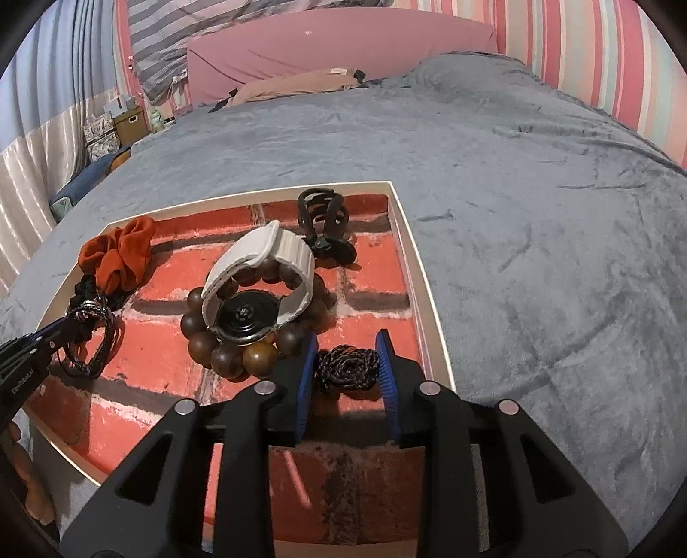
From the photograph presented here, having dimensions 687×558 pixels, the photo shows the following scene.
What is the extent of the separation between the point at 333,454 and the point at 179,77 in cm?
205.0

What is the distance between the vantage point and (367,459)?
3.87 inches

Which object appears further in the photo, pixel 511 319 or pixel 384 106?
pixel 384 106

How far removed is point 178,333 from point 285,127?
505mm

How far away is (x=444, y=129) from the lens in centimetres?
46.0

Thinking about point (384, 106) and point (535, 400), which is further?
point (384, 106)

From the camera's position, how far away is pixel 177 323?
15.9 cm

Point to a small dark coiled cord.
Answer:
(348, 368)

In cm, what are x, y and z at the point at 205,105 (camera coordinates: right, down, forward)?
(-80.9, -98.1, 117.3)

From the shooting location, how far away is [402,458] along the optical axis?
0.318 ft

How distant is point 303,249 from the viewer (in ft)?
0.405

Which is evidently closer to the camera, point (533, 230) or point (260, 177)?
point (533, 230)

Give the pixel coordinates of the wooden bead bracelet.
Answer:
(227, 361)

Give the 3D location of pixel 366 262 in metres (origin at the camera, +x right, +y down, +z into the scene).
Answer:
(0.017, -0.007, 0.190)

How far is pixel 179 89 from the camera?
1.255m

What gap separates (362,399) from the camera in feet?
0.394

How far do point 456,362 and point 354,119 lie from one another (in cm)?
55.3

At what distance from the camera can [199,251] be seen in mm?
216

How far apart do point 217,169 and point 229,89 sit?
1.387 metres
